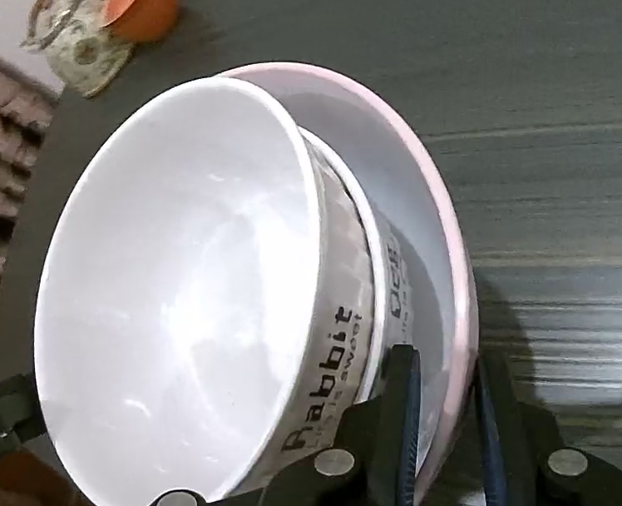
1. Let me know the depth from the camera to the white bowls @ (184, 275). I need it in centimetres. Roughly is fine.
About 18 centimetres.
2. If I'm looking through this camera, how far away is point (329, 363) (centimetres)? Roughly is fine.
Roughly 11 centimetres.
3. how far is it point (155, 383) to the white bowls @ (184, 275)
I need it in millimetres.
Roughly 38 millimetres in a straight line.
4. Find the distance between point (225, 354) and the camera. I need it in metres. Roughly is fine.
Roughly 0.17 metres.
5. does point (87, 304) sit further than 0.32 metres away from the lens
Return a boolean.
false
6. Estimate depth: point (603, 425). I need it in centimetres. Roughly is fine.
Estimated at 19 centimetres.
